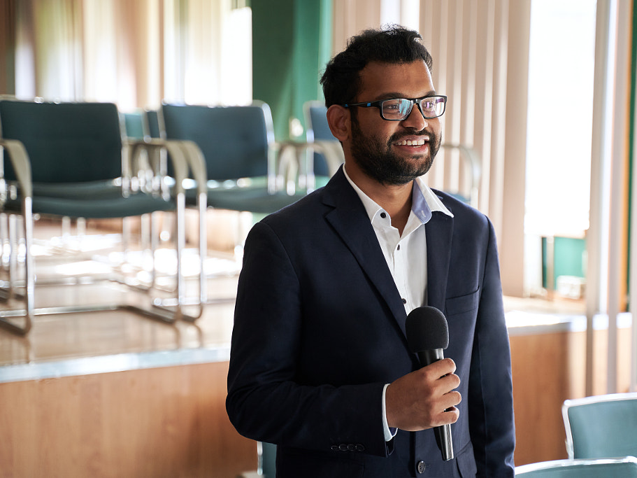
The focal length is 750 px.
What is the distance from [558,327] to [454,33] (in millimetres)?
1676

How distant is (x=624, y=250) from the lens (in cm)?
332

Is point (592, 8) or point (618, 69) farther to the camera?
point (592, 8)

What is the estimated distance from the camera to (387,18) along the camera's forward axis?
4471 millimetres

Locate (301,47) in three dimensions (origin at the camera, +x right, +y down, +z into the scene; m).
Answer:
(-0.12, -1.37, 5.38)

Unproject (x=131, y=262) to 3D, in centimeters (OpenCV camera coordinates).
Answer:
(-122, 15, 485)

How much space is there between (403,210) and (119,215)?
2.01 metres

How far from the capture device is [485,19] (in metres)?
3.73

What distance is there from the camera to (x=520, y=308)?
3.42 meters

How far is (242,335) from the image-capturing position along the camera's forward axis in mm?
1089

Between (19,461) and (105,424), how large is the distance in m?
0.25

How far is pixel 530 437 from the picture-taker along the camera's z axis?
9.88 feet

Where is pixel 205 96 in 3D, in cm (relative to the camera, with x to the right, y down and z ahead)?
(-94, -119, 627)

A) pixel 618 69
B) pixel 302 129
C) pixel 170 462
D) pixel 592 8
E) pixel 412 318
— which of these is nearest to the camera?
pixel 412 318

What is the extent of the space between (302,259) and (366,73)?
0.30 meters

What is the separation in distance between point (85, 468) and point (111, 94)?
20.9 ft

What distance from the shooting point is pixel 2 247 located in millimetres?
3988

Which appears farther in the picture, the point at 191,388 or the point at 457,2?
the point at 457,2

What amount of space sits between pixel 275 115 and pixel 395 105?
4.57 meters

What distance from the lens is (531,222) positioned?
395 centimetres

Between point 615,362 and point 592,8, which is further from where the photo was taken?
point 592,8

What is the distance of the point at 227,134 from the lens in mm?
3703

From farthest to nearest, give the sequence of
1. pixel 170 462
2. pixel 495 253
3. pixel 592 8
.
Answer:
pixel 592 8 > pixel 170 462 > pixel 495 253
